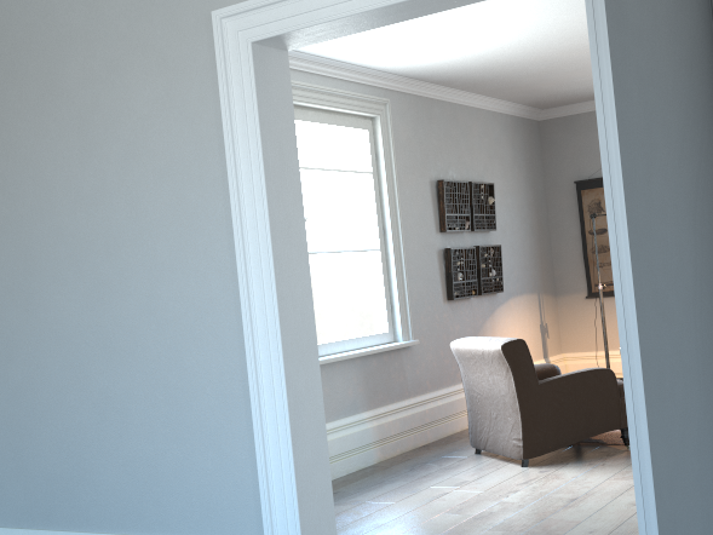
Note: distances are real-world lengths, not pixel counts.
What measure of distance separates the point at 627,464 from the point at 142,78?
3972 millimetres

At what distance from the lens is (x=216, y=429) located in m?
3.79

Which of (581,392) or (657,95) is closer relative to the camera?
(657,95)

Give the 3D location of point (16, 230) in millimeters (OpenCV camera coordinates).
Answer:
(-1378, -150, 4269)

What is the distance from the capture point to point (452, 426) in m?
8.35

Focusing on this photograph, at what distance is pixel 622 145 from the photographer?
7.61 ft

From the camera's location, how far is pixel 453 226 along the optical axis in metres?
8.69

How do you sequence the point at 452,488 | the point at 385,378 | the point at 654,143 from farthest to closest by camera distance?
the point at 385,378 → the point at 452,488 → the point at 654,143

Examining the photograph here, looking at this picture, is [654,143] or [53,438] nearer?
[654,143]

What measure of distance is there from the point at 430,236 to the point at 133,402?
15.5 feet

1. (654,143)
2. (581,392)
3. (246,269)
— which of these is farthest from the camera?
(581,392)

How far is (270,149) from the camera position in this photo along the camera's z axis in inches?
145

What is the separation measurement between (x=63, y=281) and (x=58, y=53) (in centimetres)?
88

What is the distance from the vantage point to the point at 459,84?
8.70 meters

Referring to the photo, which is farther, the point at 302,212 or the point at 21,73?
the point at 21,73

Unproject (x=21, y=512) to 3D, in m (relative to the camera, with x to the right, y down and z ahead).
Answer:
(-1.38, 1.01, 4.32)

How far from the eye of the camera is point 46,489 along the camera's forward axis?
167 inches

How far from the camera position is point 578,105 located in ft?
34.4

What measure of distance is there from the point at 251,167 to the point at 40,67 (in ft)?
3.66

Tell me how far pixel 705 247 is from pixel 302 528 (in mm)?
1670

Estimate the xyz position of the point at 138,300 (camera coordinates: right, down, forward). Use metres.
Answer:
(-0.81, 0.12, 3.95)

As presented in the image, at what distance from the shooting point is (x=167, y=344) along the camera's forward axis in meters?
3.89

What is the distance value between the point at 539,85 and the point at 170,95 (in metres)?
5.86
